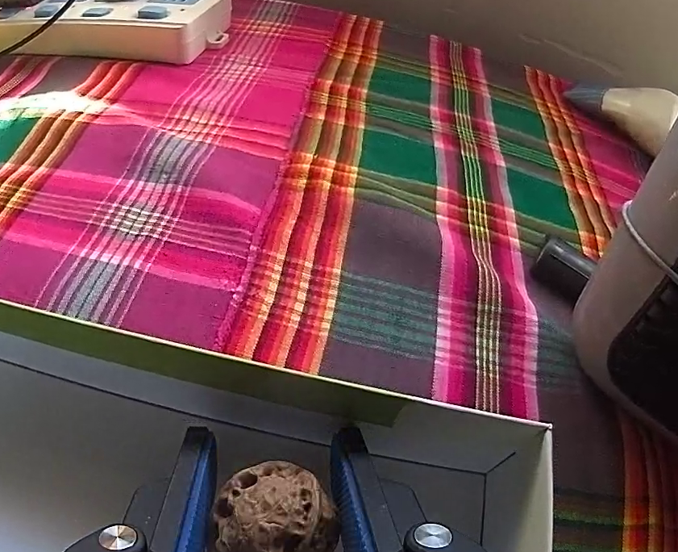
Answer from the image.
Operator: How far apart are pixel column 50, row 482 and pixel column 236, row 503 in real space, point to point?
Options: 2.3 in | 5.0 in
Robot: 2.3 in
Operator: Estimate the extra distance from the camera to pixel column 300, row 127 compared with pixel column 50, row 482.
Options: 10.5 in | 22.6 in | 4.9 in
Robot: 4.9 in
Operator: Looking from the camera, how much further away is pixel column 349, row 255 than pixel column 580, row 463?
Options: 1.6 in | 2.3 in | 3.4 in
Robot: 1.6 in
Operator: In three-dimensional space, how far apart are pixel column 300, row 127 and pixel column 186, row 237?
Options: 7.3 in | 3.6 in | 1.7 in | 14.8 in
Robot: 3.6 in
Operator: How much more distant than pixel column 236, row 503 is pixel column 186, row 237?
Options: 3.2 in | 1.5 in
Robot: 3.2 in
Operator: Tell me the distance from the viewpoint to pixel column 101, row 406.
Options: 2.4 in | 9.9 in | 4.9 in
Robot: 4.9 in
